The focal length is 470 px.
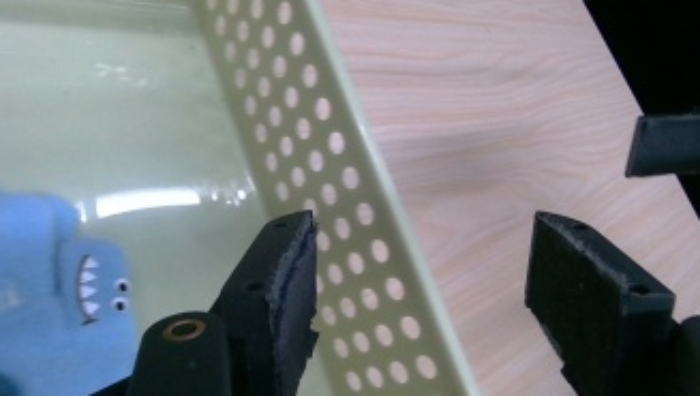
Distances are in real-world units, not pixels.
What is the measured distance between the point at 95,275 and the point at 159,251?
0.03 m

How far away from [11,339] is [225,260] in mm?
84

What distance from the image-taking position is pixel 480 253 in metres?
0.30

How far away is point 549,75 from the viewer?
1.480ft

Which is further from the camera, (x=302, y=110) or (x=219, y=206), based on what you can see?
(x=219, y=206)

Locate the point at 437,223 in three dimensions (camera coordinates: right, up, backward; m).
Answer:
(0.056, -0.017, -0.294)

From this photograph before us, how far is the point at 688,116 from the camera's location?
17.6cm

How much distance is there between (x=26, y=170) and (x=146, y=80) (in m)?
0.07

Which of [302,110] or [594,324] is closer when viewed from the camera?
[594,324]

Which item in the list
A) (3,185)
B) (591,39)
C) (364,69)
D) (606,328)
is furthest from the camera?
(591,39)

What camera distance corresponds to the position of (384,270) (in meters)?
0.17

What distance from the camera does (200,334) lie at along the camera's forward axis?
2.60 inches

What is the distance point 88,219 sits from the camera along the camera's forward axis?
0.19m

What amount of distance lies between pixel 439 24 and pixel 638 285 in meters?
0.35

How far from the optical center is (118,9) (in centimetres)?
23.5

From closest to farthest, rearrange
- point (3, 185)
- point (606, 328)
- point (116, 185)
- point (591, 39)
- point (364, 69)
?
point (606, 328)
point (3, 185)
point (116, 185)
point (364, 69)
point (591, 39)

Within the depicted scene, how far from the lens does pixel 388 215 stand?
168 millimetres

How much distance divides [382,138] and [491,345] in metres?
0.15

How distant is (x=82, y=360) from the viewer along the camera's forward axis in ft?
0.50

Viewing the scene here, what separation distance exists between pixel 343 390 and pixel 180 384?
0.16m

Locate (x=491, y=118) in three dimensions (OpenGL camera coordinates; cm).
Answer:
(11.4, 6.4, -37.1)

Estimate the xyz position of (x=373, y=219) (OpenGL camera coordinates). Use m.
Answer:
(0.009, -0.008, -0.174)

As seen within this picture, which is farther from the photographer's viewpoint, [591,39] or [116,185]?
[591,39]
